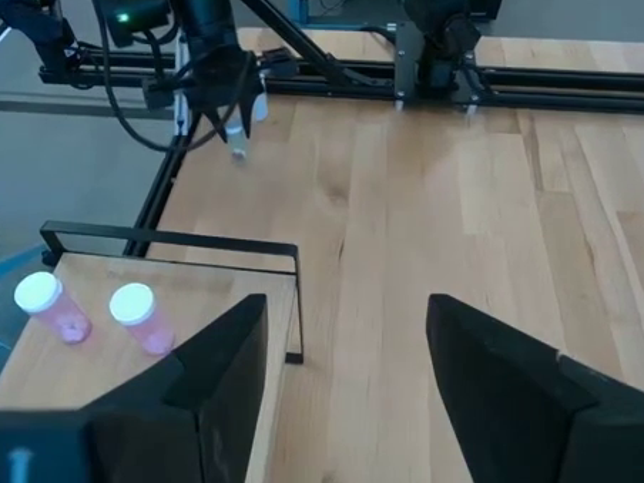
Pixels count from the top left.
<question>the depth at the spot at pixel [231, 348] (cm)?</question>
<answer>Somewhere near 7.7 centimeters.</answer>
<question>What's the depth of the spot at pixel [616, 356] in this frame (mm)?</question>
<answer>475 millimeters.</answer>
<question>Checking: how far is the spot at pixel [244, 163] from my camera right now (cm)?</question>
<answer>That's 64.3 centimeters.</answer>
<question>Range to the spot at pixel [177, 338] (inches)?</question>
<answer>The camera is 13.0 inches from the spot at pixel [177, 338].</answer>
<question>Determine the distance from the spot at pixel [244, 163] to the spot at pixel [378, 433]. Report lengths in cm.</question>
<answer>I'd say 39.5 centimeters.</answer>
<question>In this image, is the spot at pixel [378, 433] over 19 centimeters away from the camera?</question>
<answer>Yep.</answer>
